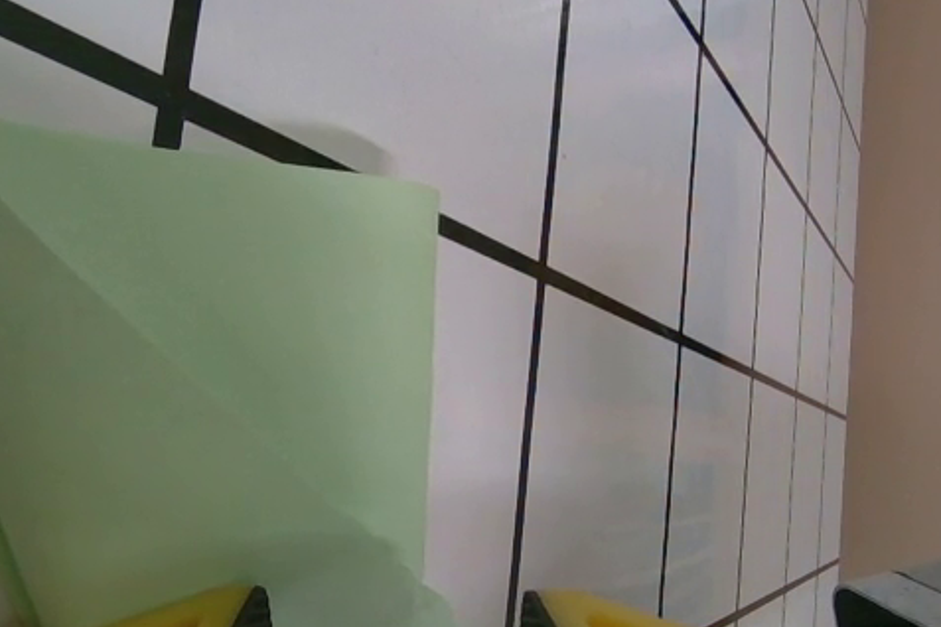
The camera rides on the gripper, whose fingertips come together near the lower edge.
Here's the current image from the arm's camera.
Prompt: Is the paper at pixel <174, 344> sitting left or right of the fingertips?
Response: left

